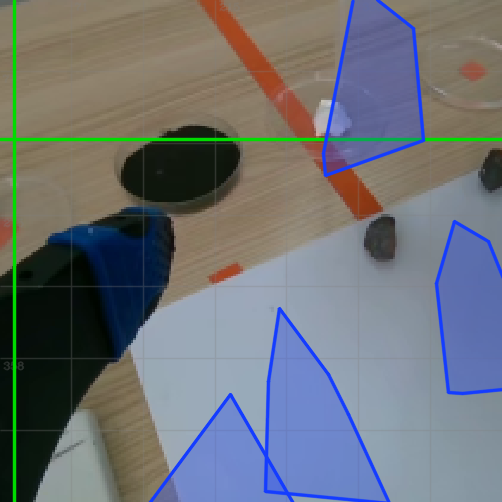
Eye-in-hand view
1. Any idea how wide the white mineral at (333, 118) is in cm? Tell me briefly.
The white mineral at (333, 118): about 2.8 centimeters.
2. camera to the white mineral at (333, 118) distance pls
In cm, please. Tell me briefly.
Maybe 35.6 centimeters.
